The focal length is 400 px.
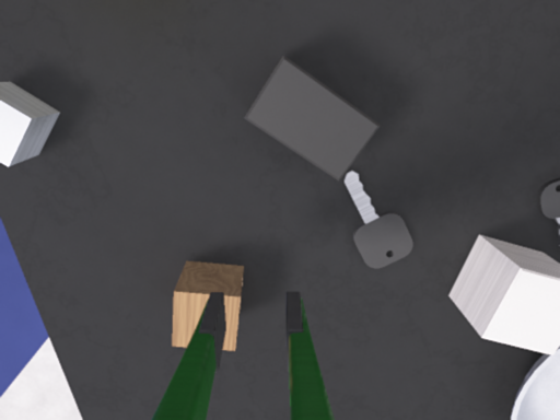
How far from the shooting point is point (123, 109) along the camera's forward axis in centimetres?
18.3

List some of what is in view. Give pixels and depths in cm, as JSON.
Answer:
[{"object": "block", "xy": [311, 118], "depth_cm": 15.5}, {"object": "key", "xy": [377, 229], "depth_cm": 20.3}]

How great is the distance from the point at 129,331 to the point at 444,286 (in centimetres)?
17.6

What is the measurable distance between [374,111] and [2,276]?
68.7 cm

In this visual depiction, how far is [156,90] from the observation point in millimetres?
180

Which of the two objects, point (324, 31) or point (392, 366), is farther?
point (392, 366)

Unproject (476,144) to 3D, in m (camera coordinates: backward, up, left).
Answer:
(-0.193, 0.031, -0.095)

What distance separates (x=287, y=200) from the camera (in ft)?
0.655

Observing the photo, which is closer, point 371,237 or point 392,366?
point 371,237

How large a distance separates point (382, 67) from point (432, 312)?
0.445 ft

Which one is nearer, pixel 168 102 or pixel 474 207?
pixel 168 102

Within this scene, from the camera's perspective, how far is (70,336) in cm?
22.3

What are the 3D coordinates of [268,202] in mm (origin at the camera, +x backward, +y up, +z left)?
(-200, 4, 6)

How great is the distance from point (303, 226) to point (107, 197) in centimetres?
9.8

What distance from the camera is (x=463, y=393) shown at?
0.805 feet

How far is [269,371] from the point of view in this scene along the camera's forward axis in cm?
23.6

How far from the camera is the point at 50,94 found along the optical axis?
7.06 inches

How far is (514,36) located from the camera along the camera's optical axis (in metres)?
0.177
